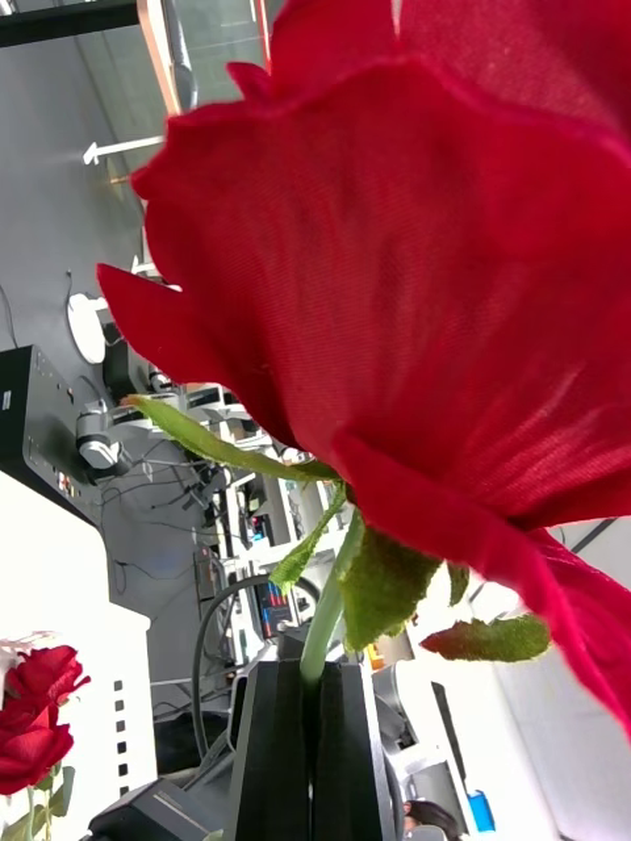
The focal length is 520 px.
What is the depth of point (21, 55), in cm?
334.2
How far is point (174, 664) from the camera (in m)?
3.580
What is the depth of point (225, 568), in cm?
539.2
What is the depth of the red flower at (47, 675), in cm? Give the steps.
Actual size ≈ 6.7 cm
Edge pixels: (29, 652), (65, 698)
Size in pixels = √((65 - 29)² + (698 - 652)²) = 58 px
Depth = focal length · actual size / size in pixels = 520 · 6.7 / 58 = 60.1 cm
